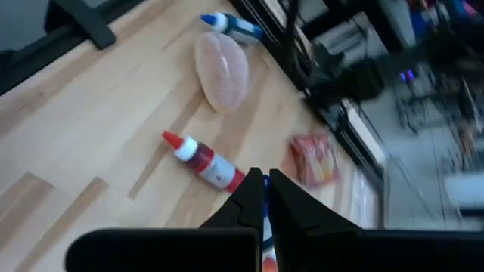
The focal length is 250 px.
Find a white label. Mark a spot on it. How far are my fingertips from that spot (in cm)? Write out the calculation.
Where the fingertips would meet: pixel (266, 179), depth: about 10.9 cm
White label: pixel (219, 173), depth: about 29.9 cm
Ahead = object depth - fingertip depth = 29.9 - 10.9 = 19.0 cm
Right of the fingertips: about -3.8 cm
Down from the fingertips: about 2.5 cm
Total distance = sqrt(ahead^2 + right^2 + down^2) = sqrt(19.0^2 + (-3.8)^2 + 2.5^2) = 19.5 cm
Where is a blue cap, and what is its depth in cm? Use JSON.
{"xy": [207, 18], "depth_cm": 36.9}
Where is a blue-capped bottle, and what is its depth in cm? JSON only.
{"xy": [246, 33], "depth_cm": 41.4}
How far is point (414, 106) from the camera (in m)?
4.654
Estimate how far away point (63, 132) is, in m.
0.226
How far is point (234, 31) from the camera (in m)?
0.396
